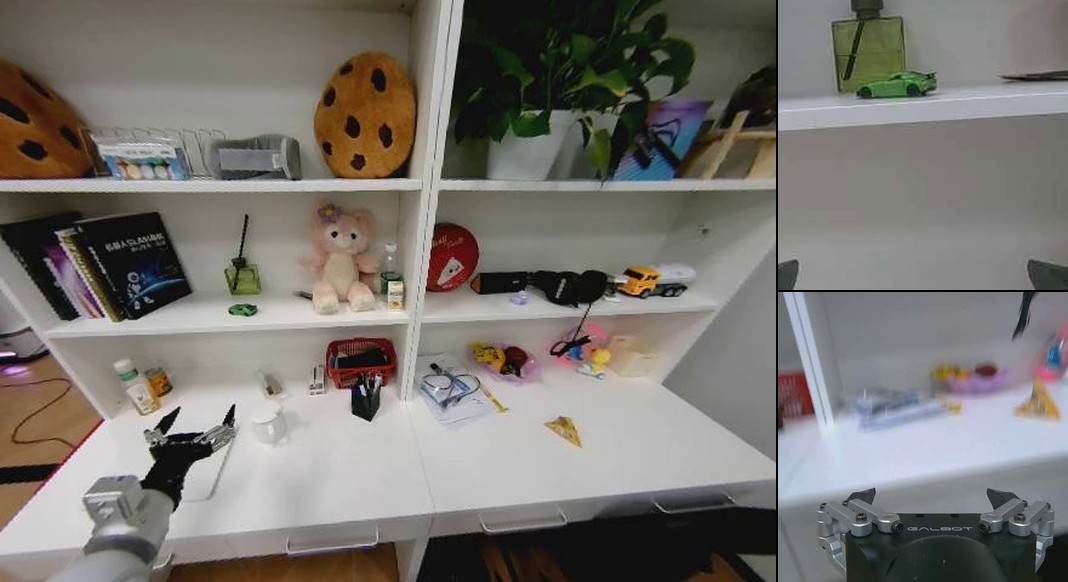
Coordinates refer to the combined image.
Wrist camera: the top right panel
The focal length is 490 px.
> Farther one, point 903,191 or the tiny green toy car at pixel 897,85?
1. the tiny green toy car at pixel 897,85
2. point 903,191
2.
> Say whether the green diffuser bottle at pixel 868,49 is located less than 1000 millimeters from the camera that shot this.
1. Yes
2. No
1.
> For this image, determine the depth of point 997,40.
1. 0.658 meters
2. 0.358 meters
1.
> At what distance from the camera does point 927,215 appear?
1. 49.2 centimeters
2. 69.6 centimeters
2.
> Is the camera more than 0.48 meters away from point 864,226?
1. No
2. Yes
2.
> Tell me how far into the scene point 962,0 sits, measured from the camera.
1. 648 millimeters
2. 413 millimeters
1.
